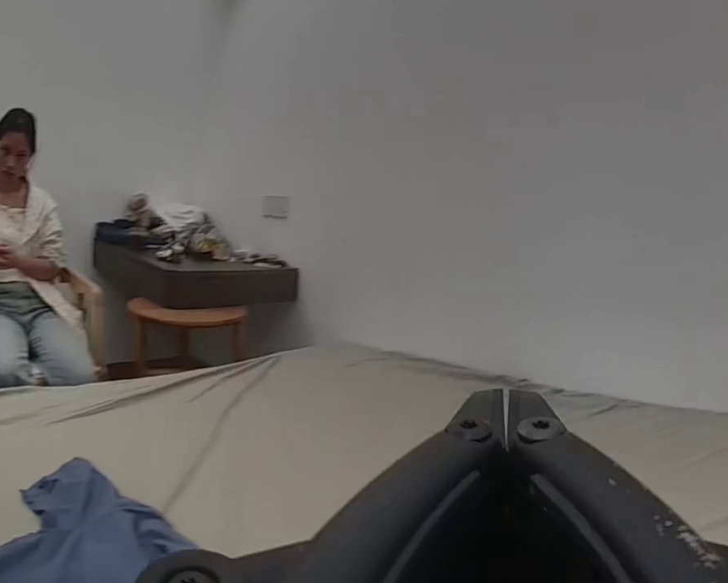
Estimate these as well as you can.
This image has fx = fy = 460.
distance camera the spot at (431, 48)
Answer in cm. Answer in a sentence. From where the picture was taken, the spot at (431, 48) is about 151 centimetres away.
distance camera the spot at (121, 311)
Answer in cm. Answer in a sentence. The spot at (121, 311) lies at roughly 220 centimetres from the camera.
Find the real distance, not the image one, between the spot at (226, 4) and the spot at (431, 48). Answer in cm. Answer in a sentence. The estimated distance from the spot at (431, 48) to the spot at (226, 4) is 164 centimetres.
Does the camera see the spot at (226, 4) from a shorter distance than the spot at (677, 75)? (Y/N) N
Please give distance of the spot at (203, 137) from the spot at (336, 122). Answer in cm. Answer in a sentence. distance from the spot at (203, 137) to the spot at (336, 122) is roughly 110 centimetres
